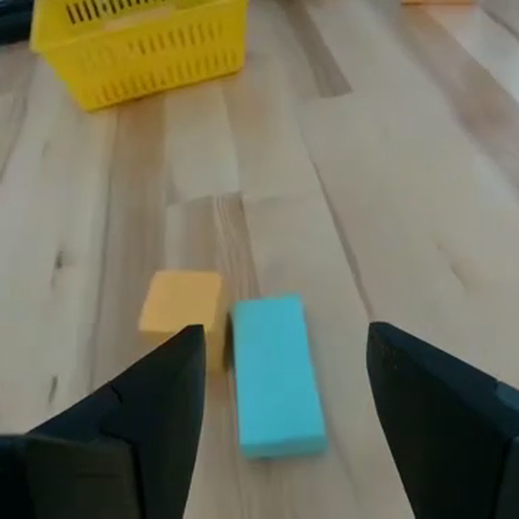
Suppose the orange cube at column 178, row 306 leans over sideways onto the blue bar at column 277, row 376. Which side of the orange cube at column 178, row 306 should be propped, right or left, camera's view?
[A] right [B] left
A
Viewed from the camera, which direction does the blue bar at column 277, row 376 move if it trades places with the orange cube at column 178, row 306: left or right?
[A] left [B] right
A
